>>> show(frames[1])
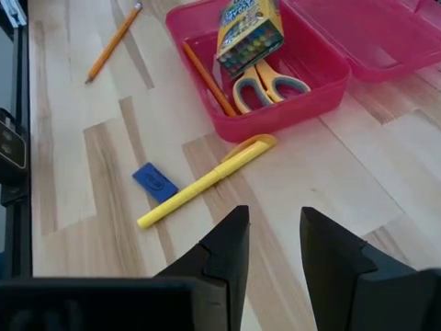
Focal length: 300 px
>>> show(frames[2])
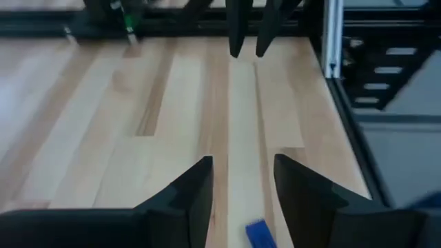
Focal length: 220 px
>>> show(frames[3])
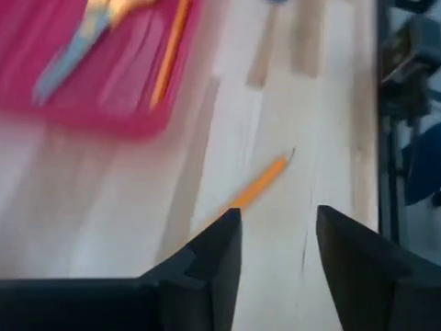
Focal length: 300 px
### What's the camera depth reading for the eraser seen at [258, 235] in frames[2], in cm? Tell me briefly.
Roughly 19.5 cm.

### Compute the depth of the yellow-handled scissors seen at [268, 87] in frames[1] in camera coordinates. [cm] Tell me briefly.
About 30.4 cm.

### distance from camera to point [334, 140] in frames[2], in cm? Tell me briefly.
Somewhere near 25.8 cm.

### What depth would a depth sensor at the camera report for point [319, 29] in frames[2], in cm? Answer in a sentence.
Its depth is about 37.3 cm.

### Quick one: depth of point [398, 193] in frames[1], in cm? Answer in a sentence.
I'd say 22.4 cm.

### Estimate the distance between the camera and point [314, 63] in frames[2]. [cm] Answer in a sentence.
Its depth is about 34.5 cm.

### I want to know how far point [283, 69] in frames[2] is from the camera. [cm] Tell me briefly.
33.7 cm from the camera.

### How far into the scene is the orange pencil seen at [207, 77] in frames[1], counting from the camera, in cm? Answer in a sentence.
It's about 33.4 cm away.

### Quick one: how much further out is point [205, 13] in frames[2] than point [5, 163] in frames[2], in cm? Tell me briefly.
About 14.8 cm further away.

